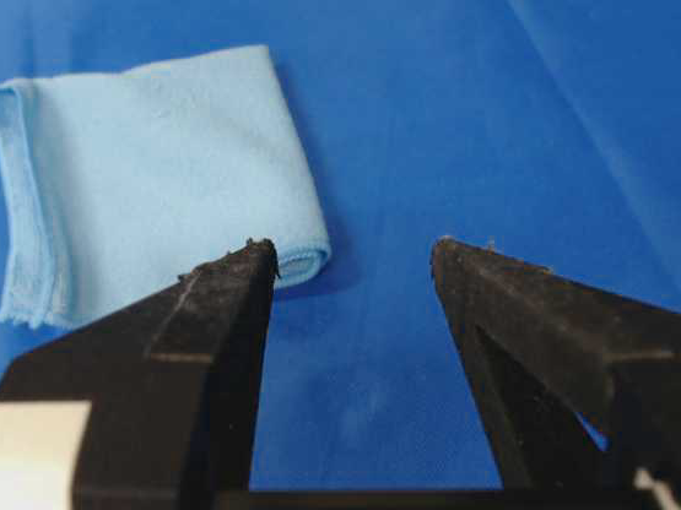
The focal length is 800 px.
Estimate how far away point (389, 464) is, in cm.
30.3
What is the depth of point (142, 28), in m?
0.468
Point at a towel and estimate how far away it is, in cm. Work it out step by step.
Location: (142, 172)
Endpoints: (6, 208), (307, 166)
Size in the image = √((307 - 6)² + (208 - 166)²) = 304 px
True size ≈ 14.2 cm
Depth = focal length · true size / size in the image = 800 · 14.2 / 304 = 37.4 cm
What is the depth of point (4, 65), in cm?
45.9
